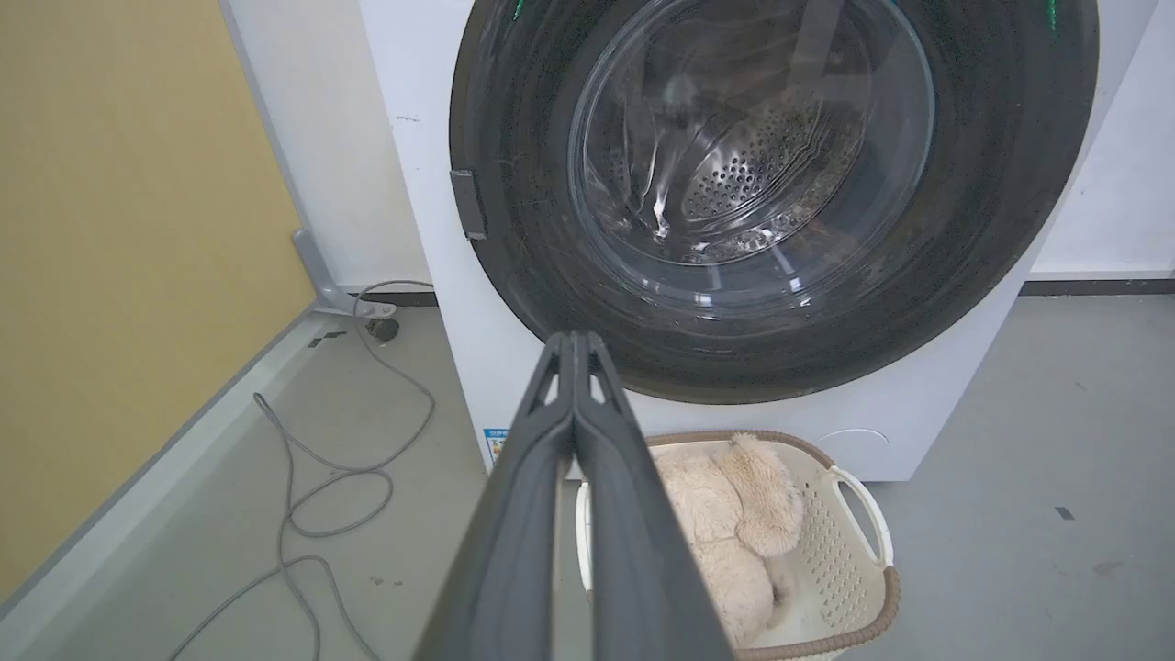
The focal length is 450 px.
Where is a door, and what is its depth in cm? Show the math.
Position in the image: (991, 240)
Opposite edges: (456, 202), (1057, 202)
Size in the image = 1057 - 456 = 601 px
Physical size ~ 48.7 cm
Depth = focal length * physical size / size in the image = 450 * 48.7 / 601 = 36.5 cm
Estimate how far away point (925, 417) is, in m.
0.55
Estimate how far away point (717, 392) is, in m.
0.49
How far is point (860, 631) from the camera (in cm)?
37.8
